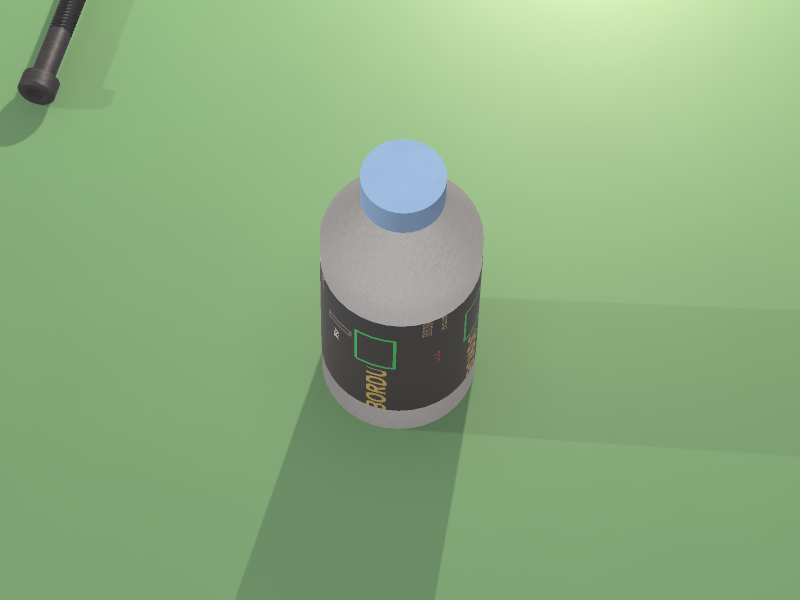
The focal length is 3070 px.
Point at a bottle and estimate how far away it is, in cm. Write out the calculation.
Pixel: (400, 289)
Opposite edges: (320, 284), (480, 284)
Size in pixels = 480 − 320 = 160 px
Real size ≈ 5.7 cm
Depth = focal length × real size ÷ size in pixels = 3070 × 5.7 ÷ 160 = 109.4 cm
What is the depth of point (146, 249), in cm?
119.3
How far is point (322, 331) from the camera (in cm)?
113.8
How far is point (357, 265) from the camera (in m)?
1.072
